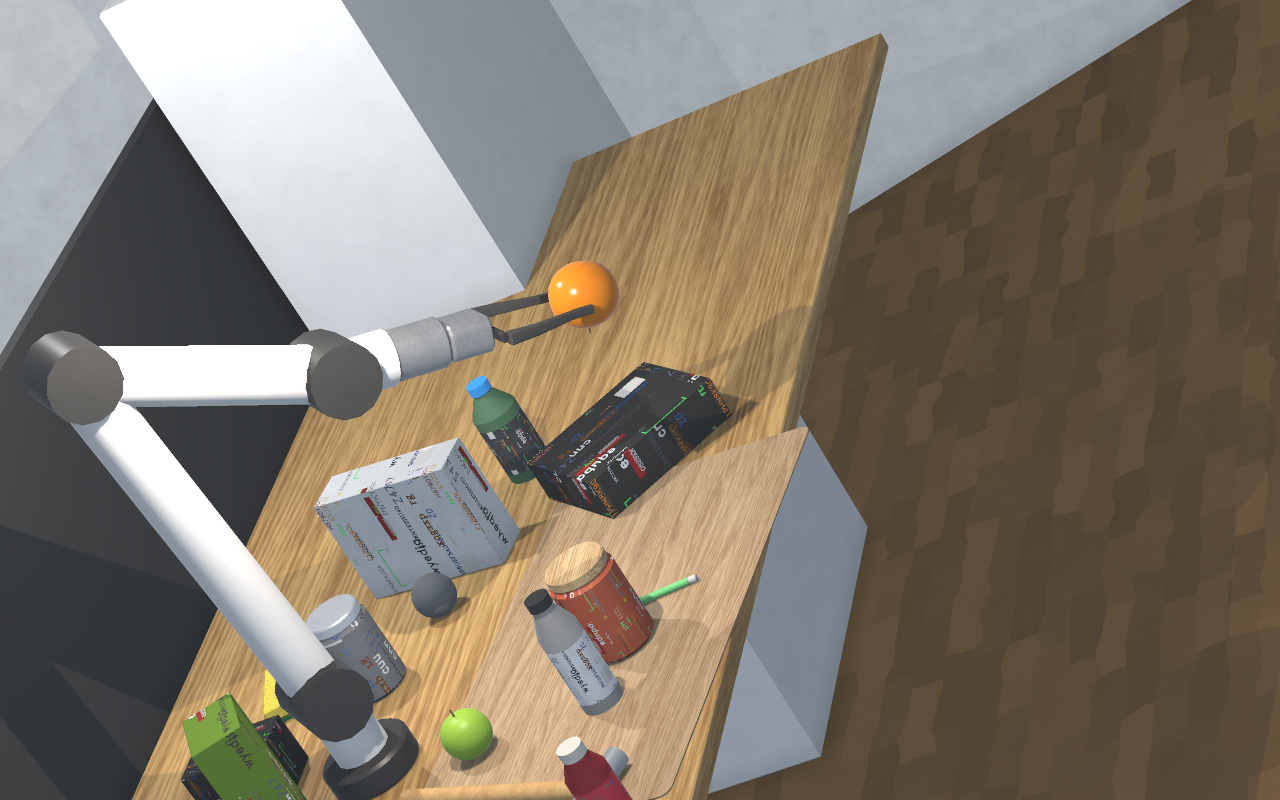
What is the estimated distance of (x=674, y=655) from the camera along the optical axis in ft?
13.23

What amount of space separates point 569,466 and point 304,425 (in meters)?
0.81

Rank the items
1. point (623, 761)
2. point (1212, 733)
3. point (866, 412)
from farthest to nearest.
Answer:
1. point (866, 412)
2. point (1212, 733)
3. point (623, 761)

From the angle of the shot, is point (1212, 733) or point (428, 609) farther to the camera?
point (1212, 733)

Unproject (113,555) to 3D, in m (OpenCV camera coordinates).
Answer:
(-0.679, 0.200, 4.592)

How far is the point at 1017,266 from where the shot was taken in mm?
6524

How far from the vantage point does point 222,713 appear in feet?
13.44

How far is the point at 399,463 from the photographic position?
4.46 metres

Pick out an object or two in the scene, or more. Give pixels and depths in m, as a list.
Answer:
- jar (600,600): 4.046 m
- ball (434,595): 4.379 m

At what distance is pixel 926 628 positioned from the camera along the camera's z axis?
18.562 ft

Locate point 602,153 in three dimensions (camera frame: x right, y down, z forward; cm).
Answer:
(-5.7, -37.4, 540.4)

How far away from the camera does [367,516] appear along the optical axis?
175.88 inches

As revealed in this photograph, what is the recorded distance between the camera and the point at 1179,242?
6.28 metres

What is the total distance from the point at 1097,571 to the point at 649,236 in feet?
3.23

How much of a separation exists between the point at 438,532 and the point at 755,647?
108.4 cm

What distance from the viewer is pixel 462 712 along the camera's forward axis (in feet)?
13.32

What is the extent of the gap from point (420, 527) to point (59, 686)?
48.5 cm

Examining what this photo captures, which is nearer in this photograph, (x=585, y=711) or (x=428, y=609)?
(x=585, y=711)
